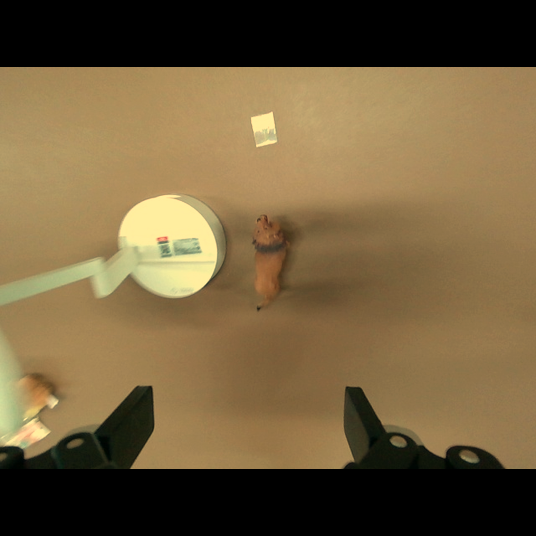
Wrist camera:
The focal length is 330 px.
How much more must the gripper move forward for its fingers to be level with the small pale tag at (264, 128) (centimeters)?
19.6
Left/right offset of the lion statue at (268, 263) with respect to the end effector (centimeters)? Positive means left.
-0.8
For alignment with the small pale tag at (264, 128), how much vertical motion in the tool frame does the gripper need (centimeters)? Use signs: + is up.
19.7
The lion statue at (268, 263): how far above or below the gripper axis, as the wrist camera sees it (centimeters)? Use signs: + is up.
5.6
